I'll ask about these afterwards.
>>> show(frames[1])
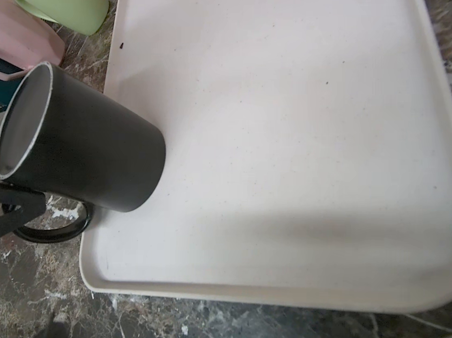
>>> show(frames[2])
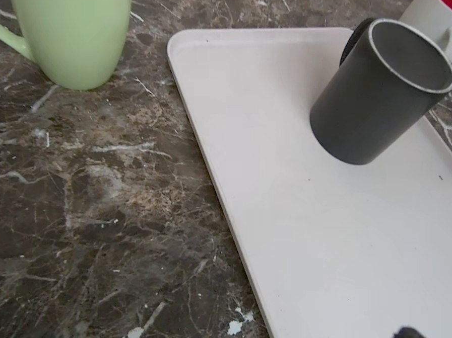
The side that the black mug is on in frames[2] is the right.
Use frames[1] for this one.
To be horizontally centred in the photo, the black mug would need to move right.
